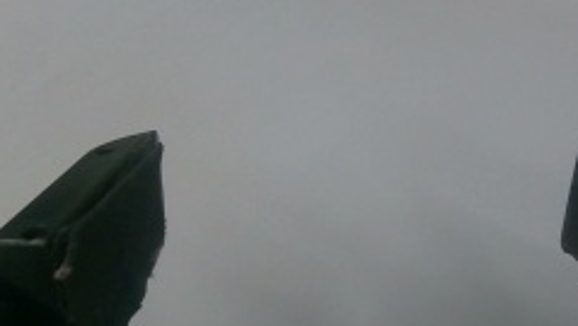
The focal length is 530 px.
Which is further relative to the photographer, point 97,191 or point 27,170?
point 27,170

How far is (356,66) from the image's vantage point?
247mm

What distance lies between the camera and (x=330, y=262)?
0.604 ft

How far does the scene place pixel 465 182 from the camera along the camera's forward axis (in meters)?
0.197

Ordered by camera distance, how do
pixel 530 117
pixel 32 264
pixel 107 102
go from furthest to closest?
1. pixel 107 102
2. pixel 530 117
3. pixel 32 264

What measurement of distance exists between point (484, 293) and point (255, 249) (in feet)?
0.260

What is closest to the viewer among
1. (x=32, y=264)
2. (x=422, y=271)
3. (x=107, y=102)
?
(x=32, y=264)

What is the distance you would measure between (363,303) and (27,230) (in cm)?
12.6

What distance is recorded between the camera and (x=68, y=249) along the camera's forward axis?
0.066m

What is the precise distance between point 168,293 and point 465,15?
193 millimetres

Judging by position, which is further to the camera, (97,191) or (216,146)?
(216,146)

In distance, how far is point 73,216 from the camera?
2.70 inches

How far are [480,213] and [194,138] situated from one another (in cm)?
12.2

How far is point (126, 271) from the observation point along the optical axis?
8.0 cm

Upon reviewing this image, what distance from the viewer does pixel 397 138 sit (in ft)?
0.706

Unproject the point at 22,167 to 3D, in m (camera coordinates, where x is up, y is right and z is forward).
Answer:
(-0.002, -0.116, 0.234)

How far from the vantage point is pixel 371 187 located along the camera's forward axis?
201 millimetres

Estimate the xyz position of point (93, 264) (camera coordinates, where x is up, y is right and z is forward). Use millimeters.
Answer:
(-13, -26, 71)

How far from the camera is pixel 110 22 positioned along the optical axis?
0.301m

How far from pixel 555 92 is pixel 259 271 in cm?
14.5

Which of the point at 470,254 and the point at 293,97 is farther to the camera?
the point at 293,97

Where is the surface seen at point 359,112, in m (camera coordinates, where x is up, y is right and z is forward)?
(0.022, 0.031, 0.228)

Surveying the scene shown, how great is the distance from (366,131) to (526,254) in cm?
7.9
